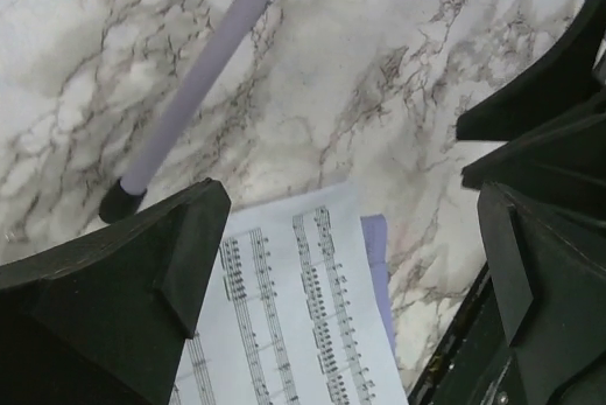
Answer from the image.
remaining stroke from the fingertips to the sheet music: 0.016 meters
the sheet music sideways distance from gripper: left: 0.050 meters
